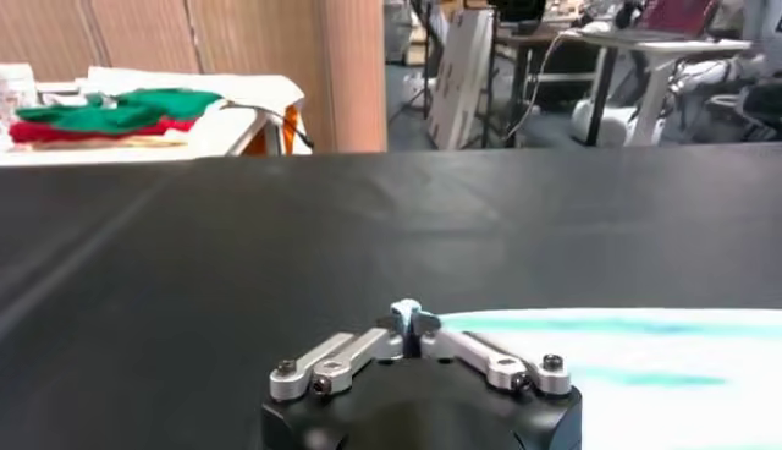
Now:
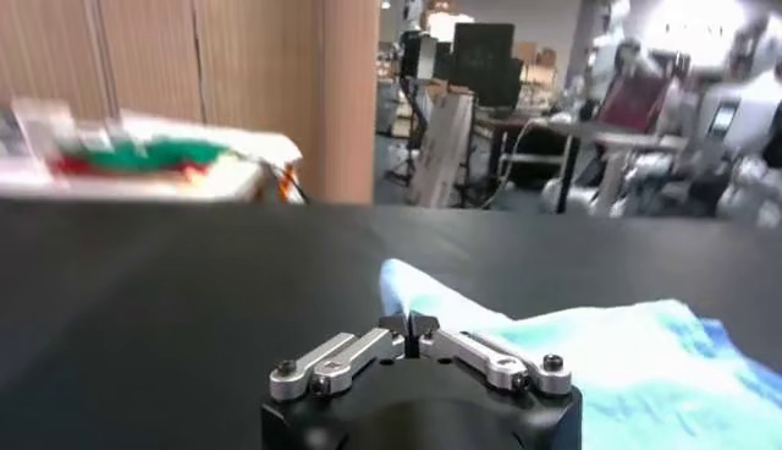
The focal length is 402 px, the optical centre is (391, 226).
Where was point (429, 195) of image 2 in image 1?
[449, 126]
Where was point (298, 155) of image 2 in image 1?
[301, 97]
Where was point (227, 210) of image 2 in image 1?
[210, 172]
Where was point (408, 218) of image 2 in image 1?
[421, 165]
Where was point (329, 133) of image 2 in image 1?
[336, 69]
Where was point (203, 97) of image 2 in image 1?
[197, 46]
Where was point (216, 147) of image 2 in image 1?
[202, 97]
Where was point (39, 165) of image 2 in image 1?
[8, 135]
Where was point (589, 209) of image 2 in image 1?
[628, 129]
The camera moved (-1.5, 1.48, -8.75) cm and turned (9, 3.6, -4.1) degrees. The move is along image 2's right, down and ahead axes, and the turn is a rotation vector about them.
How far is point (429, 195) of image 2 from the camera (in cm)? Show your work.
Match in image 1: (449, 126)
Lens distortion: small
With the camera's turn undone = (449, 126) rotated by (-9, -3.6, 4.1) degrees = (427, 195)
Shift in x = 427 - 429 = -2 px, too small to triangulate
Estimated depth ≈ 276.4 cm
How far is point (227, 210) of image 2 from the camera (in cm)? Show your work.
Match in image 1: (210, 172)
Lens distortion: small
With the camera's turn undone = (210, 172) rotated by (-9, -3.6, 4.1) degrees = (183, 221)
Shift in x = 183 - 227 = -44 px
Pixels from centre = 183 - 391 = -208 px
Depth = (focal length · move right - pixels from centre · move ahead) / shift = (402 · (-1.5) - (-208) · (-8.75)) / (-44) = (-603 - 1820) / (-44) = -2423 / (-44) = 55.1 cm
